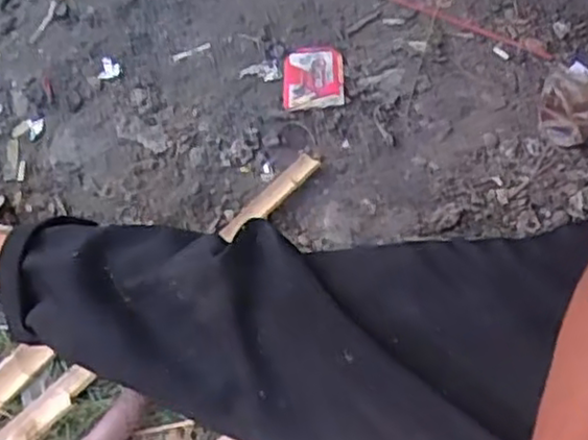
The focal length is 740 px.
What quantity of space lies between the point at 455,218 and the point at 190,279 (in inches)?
13.79

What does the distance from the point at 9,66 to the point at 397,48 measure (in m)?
0.542

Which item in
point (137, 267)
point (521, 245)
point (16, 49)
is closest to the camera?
point (521, 245)

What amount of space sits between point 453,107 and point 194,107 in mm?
328

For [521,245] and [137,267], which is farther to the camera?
[137,267]

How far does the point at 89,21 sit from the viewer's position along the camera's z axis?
3.598 ft

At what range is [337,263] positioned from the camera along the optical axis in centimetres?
55.9

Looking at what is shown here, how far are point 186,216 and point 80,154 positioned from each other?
0.586ft

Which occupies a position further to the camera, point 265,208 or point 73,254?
point 265,208

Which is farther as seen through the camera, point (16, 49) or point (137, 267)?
point (16, 49)

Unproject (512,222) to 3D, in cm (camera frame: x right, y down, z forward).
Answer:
(24.6, 0.3, 82.5)

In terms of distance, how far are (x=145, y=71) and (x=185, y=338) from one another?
0.508 metres

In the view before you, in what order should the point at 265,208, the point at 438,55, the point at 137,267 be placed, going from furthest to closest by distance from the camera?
the point at 438,55 > the point at 265,208 > the point at 137,267

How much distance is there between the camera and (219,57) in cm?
100.2

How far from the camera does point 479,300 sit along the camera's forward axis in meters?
0.459

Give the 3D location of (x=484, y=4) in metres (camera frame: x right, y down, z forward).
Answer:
(0.265, -0.300, 1.007)

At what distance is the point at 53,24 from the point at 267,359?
2.462ft

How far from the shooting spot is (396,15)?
100.2cm

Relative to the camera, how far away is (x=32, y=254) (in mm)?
731

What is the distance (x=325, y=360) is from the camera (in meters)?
0.513

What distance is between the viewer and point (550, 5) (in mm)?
993

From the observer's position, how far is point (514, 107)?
3.004 feet

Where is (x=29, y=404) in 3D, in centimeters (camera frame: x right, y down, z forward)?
(-26.2, 18.3, 76.7)
